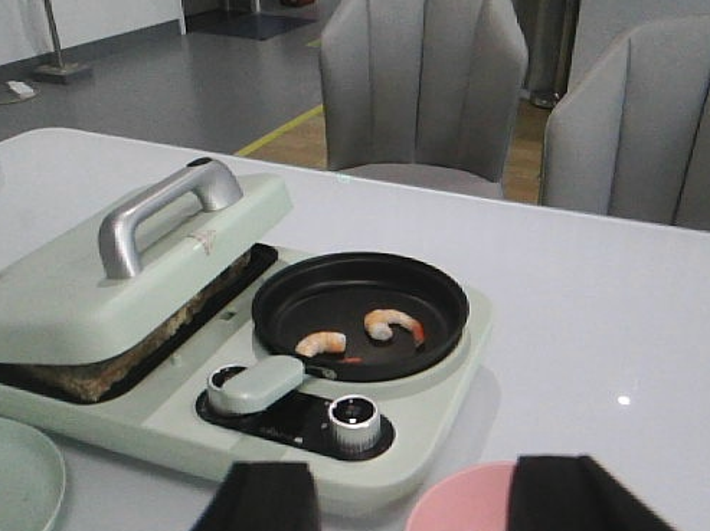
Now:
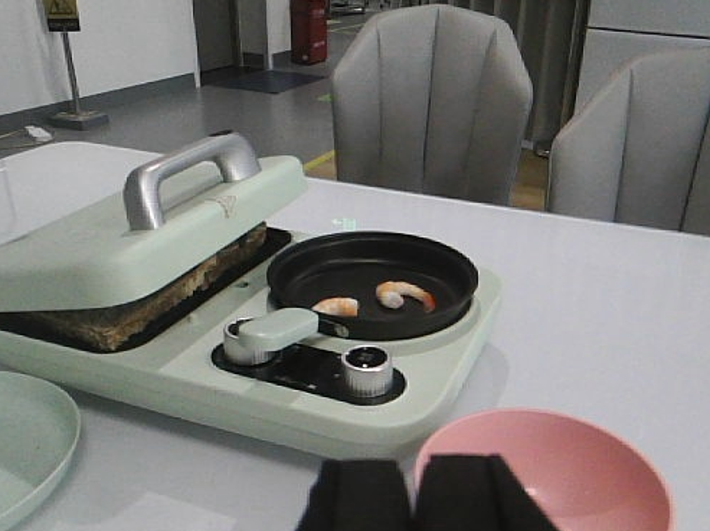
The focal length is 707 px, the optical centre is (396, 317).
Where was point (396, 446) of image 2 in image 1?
[384, 504]
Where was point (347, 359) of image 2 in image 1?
[334, 413]
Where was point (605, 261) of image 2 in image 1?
[599, 261]
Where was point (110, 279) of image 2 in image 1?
[87, 338]
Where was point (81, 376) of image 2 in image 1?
[64, 424]
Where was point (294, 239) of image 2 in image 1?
[280, 258]
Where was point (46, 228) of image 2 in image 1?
[23, 264]
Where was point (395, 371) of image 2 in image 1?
[383, 419]
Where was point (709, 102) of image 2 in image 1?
[709, 73]
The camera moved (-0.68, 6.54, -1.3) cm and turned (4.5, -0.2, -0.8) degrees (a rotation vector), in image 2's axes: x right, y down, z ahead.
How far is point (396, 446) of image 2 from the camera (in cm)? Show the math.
Match in image 1: (384, 504)
Lens distortion: small
Without the rotation = (384, 504) rotated by (-4.5, 0.2, 0.8) degrees = (383, 565)
Parallax in y = 565 - 446 = 119 px
Pixels from centre = 565 - 317 = 248 px
Depth = (focal length * move down - pixels from centre * move ahead) / parallax = (707 * 6.54 - 248 * (-1.3)) / 119 = (4623.78 - (-322.4)) / 119 = 4946.18 / 119 = 41.6 cm
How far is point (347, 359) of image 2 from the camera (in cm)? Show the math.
Match in image 1: (334, 413)
Lens distortion: small
Without the rotation = (334, 413) rotated by (-4.5, 0.2, 0.8) degrees = (334, 469)
Parallax in y = 469 - 359 = 110 px
Pixels from centre = 469 - 317 = 152 px
Depth = (focal length * move down - pixels from centre * move ahead) / parallax = (707 * 6.54 - 152 * (-1.3)) / 110 = (4623.78 - (-197.6)) / 110 = 4821.38 / 110 = 43.8 cm
